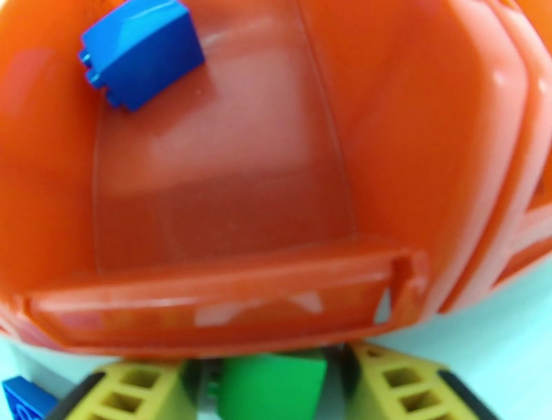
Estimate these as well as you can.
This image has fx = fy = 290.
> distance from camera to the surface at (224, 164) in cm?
10.1 cm.
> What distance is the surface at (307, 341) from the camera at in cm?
6.2 cm.
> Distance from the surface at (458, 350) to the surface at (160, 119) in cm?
15.6 cm.
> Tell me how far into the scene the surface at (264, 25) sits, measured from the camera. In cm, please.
11.0 cm.
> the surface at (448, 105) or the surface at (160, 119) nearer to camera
The surface at (448, 105).
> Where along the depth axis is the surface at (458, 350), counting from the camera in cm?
9.0 cm.
